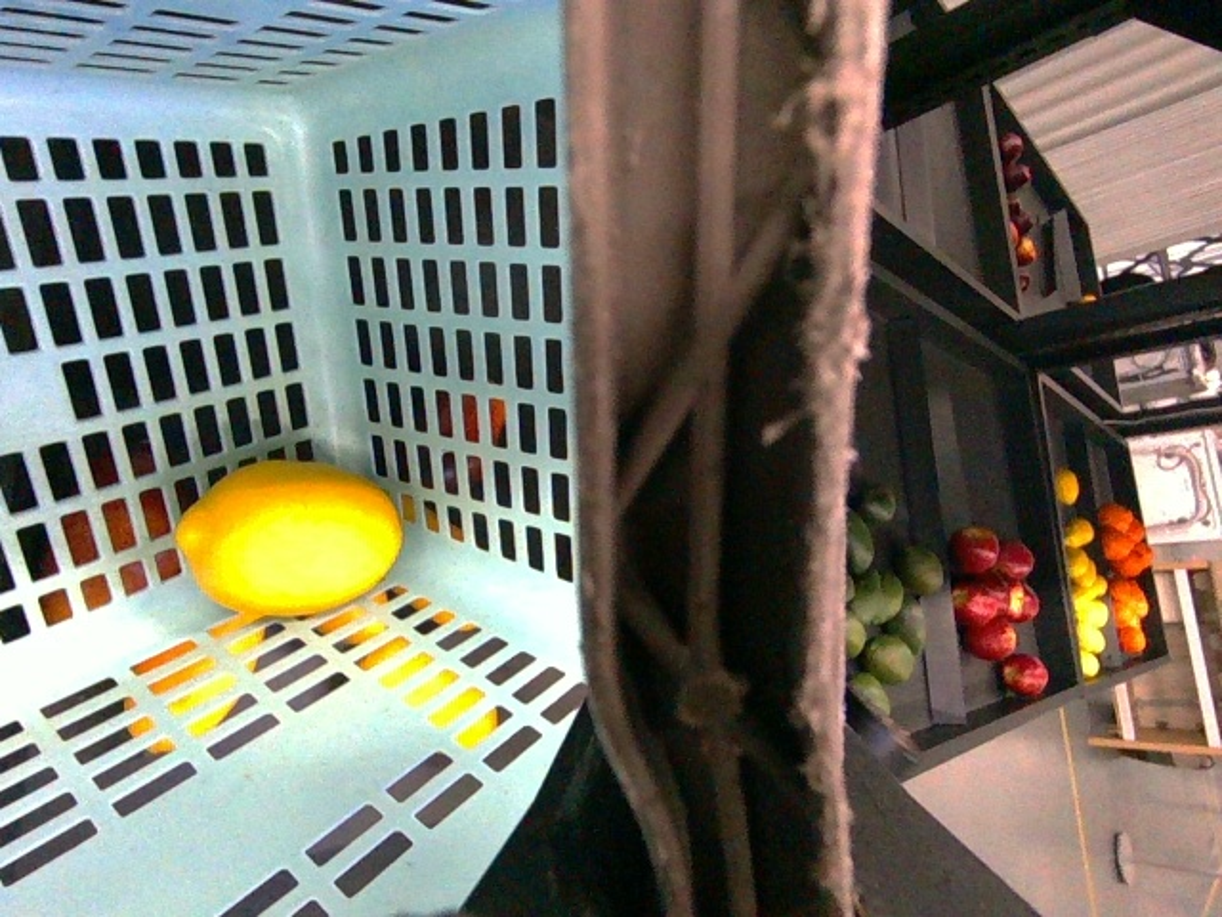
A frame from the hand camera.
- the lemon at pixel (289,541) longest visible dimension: 8.4 cm
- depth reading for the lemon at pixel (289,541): 28.3 cm
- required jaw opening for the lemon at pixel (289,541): 6.0 cm
